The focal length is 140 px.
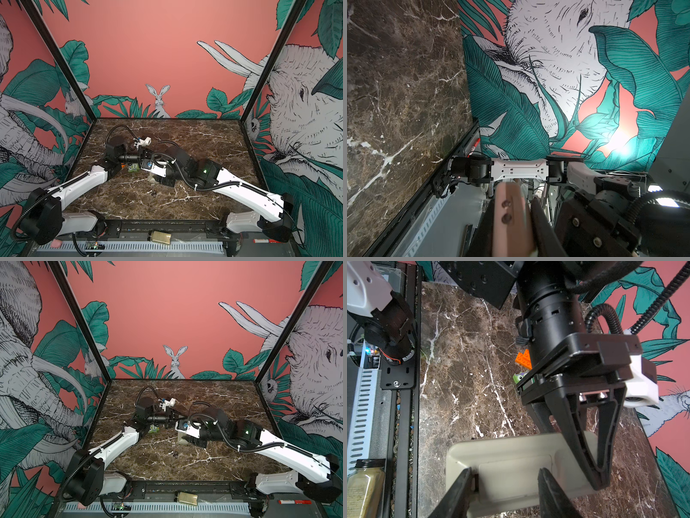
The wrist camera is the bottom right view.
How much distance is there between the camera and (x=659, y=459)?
0.549 m

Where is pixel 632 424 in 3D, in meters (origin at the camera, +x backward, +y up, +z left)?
(-0.543, -0.117, -0.392)

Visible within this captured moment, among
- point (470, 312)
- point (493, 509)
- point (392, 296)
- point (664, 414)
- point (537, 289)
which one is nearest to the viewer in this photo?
point (493, 509)

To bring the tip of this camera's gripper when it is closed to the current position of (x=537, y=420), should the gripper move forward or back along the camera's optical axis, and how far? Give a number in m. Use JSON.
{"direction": "forward", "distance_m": 0.052}

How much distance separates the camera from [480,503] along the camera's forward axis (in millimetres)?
88

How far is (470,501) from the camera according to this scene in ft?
0.279

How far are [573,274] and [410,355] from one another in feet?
1.278

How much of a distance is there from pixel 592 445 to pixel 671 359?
595 millimetres

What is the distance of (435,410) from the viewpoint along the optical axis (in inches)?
13.24

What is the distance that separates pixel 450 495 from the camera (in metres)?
0.064

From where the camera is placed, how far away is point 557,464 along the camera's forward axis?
115 mm

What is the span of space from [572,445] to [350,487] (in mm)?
354

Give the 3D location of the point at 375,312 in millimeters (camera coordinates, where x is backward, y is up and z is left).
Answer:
(-215, 117, 232)

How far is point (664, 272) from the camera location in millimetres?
530

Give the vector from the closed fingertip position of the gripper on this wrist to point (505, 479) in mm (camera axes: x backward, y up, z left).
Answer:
(-5, -4, -1)

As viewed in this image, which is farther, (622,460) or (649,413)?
(649,413)

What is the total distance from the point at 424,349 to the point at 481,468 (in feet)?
1.322

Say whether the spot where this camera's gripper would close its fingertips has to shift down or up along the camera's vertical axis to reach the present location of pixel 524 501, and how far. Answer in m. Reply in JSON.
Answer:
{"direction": "down", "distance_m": 0.021}

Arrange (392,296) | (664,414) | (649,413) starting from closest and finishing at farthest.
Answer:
(392,296)
(664,414)
(649,413)

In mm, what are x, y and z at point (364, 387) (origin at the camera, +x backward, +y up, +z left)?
(-297, 4, 355)

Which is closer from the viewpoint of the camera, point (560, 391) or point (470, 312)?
point (560, 391)

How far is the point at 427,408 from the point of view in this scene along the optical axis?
33.2cm

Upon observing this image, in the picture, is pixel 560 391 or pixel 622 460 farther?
pixel 622 460

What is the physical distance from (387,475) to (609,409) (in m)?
0.397

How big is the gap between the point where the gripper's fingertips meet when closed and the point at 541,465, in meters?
0.032

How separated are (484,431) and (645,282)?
73.7cm

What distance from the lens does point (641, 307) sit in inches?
23.06
